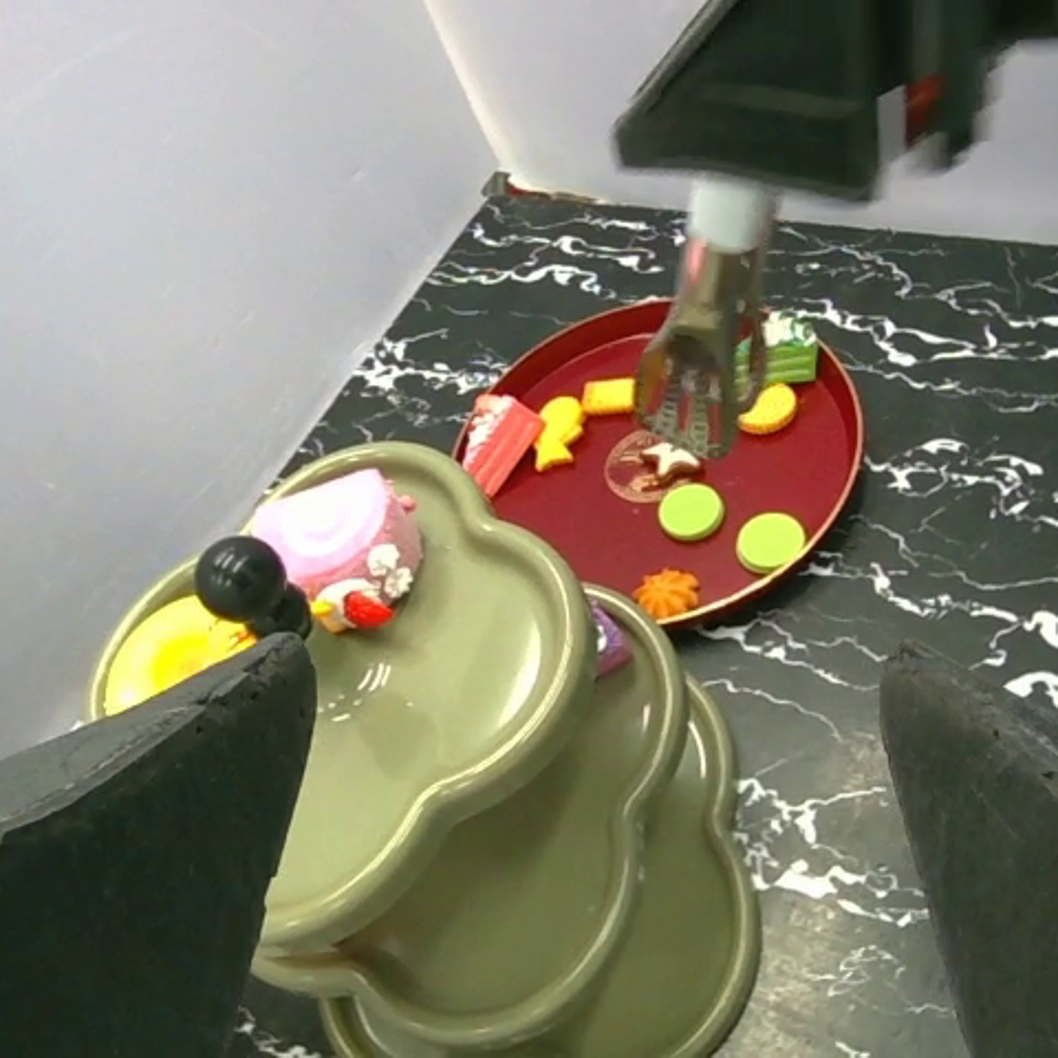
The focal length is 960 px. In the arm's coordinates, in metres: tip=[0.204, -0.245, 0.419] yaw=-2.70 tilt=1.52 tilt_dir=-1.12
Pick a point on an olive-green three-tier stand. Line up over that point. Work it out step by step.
Olive-green three-tier stand: pixel (512, 909)
Going straight down, the gripper lands: below the image
Offset right in the image: about -0.105 m
Offset up in the image: about 0.043 m
Image right, in the arm's axes = (cos(yaw), sin(yaw)) = (cos(-2.70), sin(-2.70)) = (-0.904, -0.427)
Image up, in the arm's axes = (-sin(yaw), cos(yaw)) = (0.427, -0.904)
Move = offset right * image right + offset up * image up = -0.105 * (-0.904, -0.427) + 0.043 * (0.427, -0.904) = (0.113, 0.006) m
Target = tip + move = (0.204, -0.245) + (0.113, 0.006) = (0.317, -0.239) m
Distance to move = sqrt(0.113^2 + 0.006^2) = 0.113 m
Lined up to begin with (within 0.02 m)? 0.113 >= 0.02, so no
